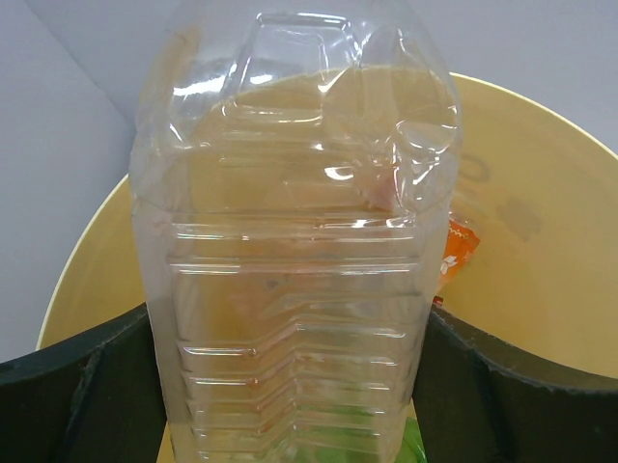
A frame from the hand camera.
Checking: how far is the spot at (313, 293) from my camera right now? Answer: I'd estimate 9.5 cm.
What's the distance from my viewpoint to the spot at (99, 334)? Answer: 9.5 cm or so.
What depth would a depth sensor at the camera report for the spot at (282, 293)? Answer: The spot at (282, 293) sits about 9.4 cm away.
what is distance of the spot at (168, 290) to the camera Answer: I'd estimate 9.2 cm.
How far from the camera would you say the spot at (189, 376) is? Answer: It's roughly 9.7 cm from the lens.
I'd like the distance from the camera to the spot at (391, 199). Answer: About 9.1 cm.
